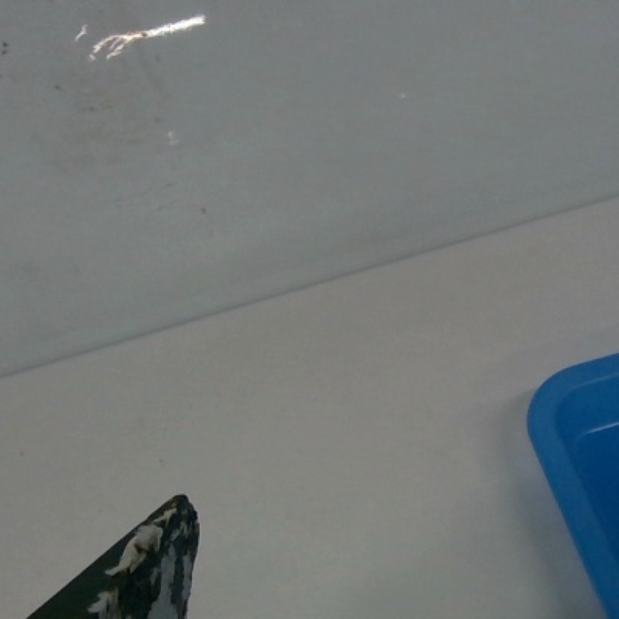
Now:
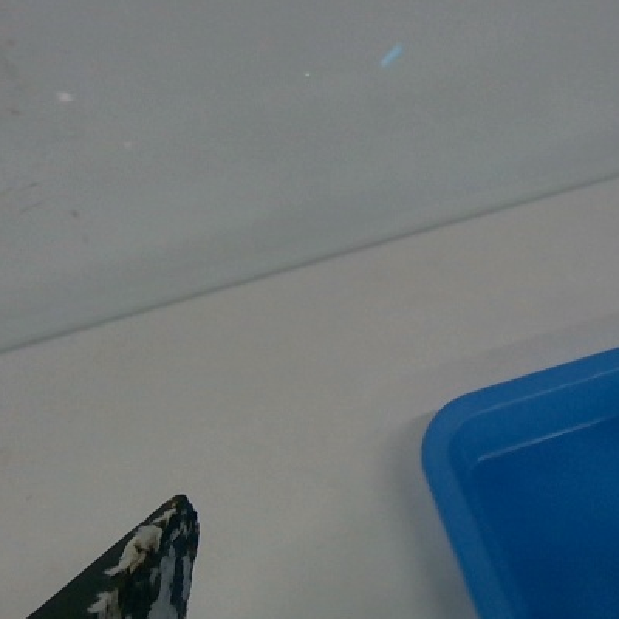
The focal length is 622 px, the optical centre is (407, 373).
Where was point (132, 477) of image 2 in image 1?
[253, 447]
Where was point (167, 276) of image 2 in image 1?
[282, 269]
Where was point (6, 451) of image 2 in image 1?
[143, 423]
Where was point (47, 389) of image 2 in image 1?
[177, 369]
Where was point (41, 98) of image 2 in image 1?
[180, 106]
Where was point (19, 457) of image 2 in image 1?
[153, 428]
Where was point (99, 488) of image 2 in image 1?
[224, 456]
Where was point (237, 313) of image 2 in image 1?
[346, 301]
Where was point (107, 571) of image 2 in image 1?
on the gripper
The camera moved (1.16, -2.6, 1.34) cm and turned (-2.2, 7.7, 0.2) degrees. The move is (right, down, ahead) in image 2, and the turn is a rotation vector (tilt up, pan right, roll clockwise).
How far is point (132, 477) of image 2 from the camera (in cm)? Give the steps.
In image 1: (253, 447)
Lens distortion: small
With the camera's turn undone = (253, 447) rotated by (2.2, -7.7, -0.2) degrees = (162, 426)
Parallax in y = 426 - 477 = -51 px
Pixels from centre = 426 - 373 = 53 px
Depth = (focal length * move down - pixels from centre * move ahead) / parallax = (622 * (-2.6) - 53 * 1.34) / (-51) = (-1617.2 - 71.02) / (-51) = -1688.22 / (-51) = 33.1 cm
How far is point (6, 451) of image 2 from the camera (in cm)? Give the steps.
In image 1: (143, 423)
Lens distortion: small
With the camera's turn undone = (143, 423) rotated by (2.2, -7.7, -0.2) degrees = (39, 403)
Parallax in y = 403 - 451 = -48 px
Pixels from centre = 403 - 373 = 30 px
Depth = (focal length * move down - pixels from centre * move ahead) / parallax = (622 * (-2.6) - 30 * 1.34) / (-48) = (-1617.2 - 40.2) / (-48) = -1657.4 / (-48) = 34.5 cm
